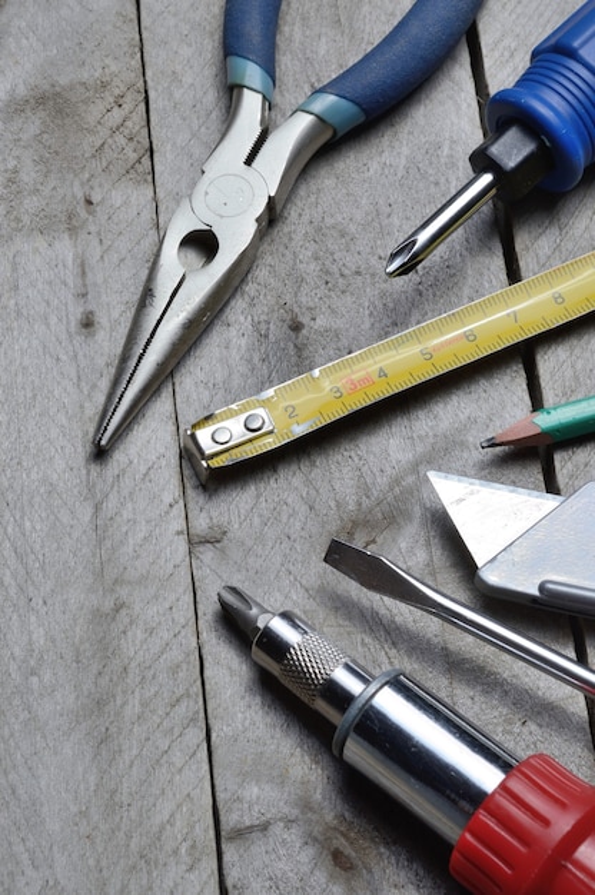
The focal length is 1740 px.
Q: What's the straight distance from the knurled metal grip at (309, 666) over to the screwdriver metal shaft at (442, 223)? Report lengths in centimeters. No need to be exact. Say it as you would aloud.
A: Ten centimetres.
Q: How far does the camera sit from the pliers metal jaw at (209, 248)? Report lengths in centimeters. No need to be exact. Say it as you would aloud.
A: Thirty-nine centimetres.
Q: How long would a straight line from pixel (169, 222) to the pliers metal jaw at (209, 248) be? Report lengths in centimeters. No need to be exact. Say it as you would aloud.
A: One centimetre.
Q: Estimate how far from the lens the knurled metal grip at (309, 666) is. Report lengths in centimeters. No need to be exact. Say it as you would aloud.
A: Thirty-three centimetres.
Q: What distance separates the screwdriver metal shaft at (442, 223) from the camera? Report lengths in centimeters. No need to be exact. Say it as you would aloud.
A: Thirty-seven centimetres.
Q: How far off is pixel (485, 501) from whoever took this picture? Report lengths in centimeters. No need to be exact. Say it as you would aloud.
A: Thirty-six centimetres.
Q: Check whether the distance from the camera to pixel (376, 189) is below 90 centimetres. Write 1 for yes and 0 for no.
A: 1
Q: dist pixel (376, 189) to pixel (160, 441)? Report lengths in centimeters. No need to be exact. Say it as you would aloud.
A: Eight centimetres.
